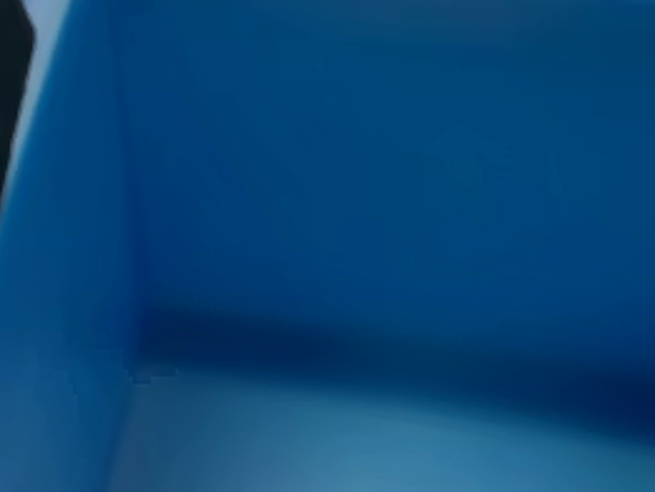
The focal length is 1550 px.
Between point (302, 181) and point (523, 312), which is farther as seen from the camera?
point (523, 312)

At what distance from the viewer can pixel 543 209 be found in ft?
0.915

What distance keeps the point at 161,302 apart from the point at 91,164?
0.073 m

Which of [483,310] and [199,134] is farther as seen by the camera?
[483,310]

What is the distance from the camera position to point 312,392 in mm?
321

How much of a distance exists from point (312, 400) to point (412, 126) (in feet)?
0.259

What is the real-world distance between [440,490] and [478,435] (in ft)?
0.050

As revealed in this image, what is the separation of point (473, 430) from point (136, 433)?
0.067m

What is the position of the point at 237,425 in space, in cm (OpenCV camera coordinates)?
(-1.8, 3.6, 31.6)

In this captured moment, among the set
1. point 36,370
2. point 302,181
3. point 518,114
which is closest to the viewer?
point 36,370

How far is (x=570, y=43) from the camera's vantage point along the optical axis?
0.789 ft

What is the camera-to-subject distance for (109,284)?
282 millimetres

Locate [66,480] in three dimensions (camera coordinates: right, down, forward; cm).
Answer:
(-4.3, 3.9, 26.7)

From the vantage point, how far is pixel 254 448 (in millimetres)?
313

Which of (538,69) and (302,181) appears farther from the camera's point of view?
(302,181)

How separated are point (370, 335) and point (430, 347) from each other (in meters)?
0.013

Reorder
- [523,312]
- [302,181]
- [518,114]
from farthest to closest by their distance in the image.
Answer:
[523,312] > [302,181] > [518,114]

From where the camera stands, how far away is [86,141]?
0.246 meters

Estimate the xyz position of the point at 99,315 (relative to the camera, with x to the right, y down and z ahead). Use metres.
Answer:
(-0.039, 0.012, 0.275)

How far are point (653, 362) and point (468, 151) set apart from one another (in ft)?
0.260

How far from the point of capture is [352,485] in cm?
30.9

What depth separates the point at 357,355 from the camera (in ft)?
1.074

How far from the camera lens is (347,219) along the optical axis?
29.0 cm
